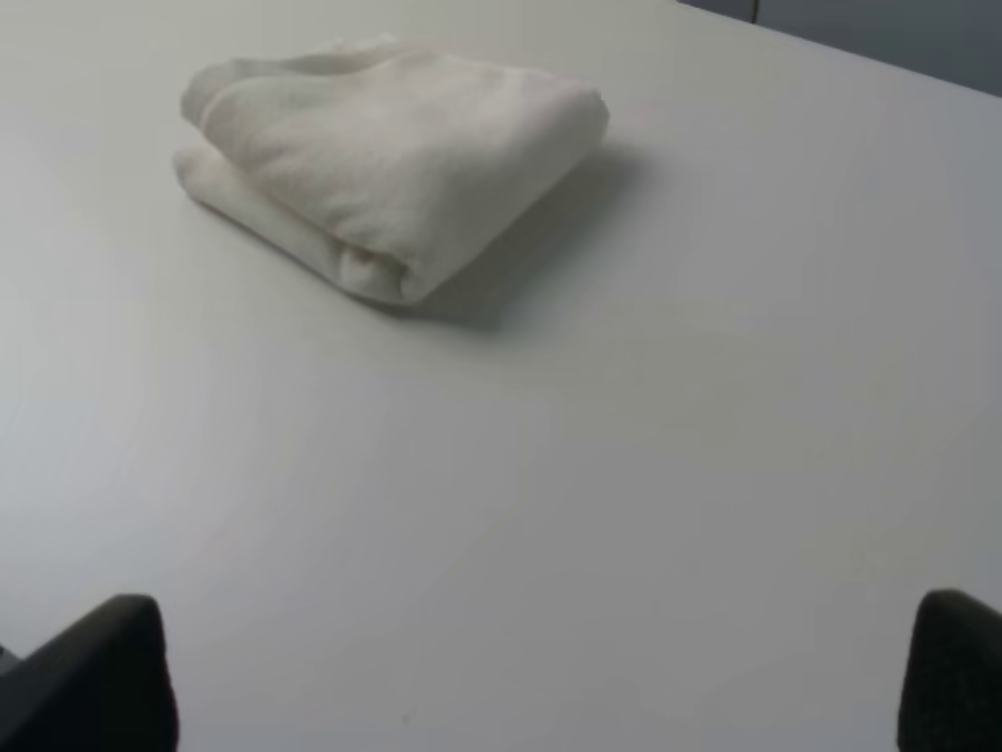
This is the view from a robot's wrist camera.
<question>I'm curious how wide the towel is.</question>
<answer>approx. 186 millimeters</answer>
